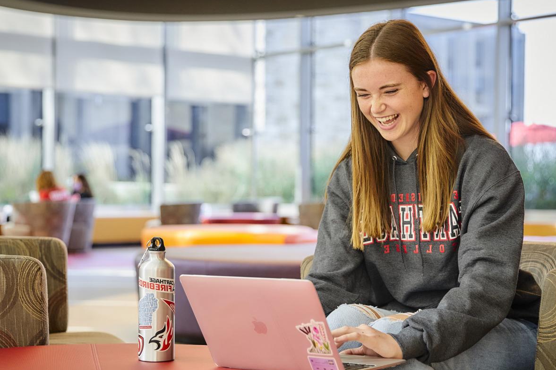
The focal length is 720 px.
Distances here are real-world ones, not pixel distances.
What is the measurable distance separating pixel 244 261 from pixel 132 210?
8.08m

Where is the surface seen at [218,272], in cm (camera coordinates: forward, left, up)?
(393, 32, -48)

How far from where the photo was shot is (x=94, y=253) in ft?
32.4

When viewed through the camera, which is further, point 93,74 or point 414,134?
point 93,74

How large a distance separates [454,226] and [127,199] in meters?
10.3

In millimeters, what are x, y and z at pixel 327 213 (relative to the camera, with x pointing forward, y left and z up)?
(2028, -138, -80)

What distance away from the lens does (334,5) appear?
665 cm

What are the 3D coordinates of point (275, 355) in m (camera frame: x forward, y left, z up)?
(1.39, 0.01, -0.33)

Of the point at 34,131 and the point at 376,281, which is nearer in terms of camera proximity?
the point at 376,281

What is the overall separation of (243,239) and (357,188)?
3.85 m

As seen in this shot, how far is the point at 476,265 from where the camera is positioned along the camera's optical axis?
1676 mm

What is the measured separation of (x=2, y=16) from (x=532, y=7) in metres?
7.27

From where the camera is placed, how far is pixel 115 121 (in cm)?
1173

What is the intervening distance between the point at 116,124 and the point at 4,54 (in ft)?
6.77

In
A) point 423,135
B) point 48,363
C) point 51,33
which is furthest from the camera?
point 51,33

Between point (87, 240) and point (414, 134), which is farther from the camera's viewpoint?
point (87, 240)

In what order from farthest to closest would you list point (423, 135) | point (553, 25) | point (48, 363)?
point (553, 25), point (423, 135), point (48, 363)

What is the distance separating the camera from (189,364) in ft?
4.96

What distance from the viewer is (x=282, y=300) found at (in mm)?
1310

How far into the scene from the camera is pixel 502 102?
916 cm

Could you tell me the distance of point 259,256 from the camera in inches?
163

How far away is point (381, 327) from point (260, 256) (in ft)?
8.17

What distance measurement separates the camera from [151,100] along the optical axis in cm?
1192
